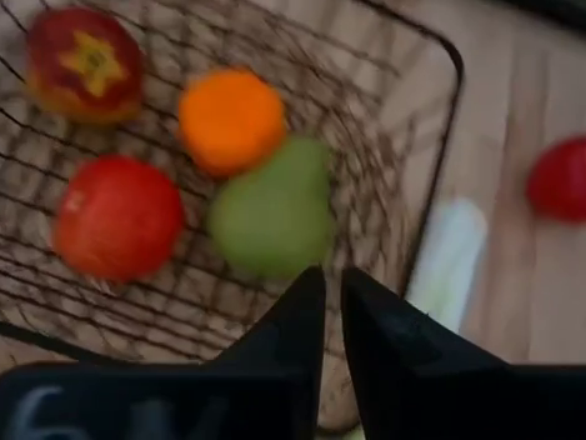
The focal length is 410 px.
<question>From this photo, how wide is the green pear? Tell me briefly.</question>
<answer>I'd put it at 2.9 inches.</answer>
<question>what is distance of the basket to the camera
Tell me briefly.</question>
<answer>Depth: 10.3 inches.</answer>
